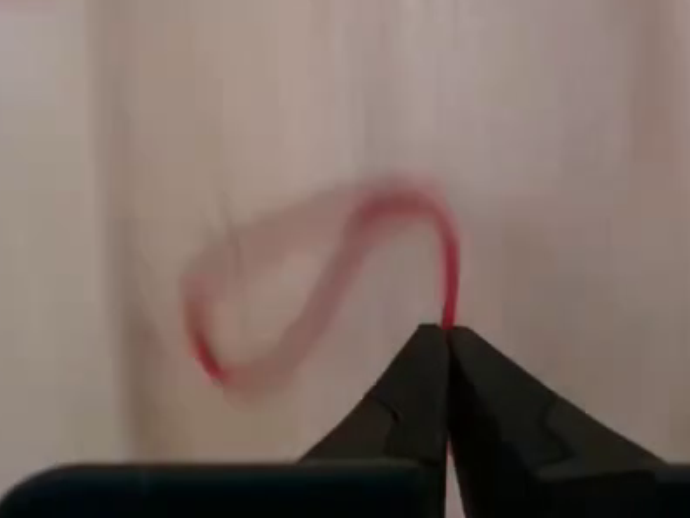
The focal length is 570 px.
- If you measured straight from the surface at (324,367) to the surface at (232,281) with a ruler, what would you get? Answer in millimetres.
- I get 32 millimetres.
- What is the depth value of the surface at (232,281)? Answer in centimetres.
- 14.4 centimetres from the camera.
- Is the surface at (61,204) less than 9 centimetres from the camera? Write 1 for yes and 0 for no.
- 0
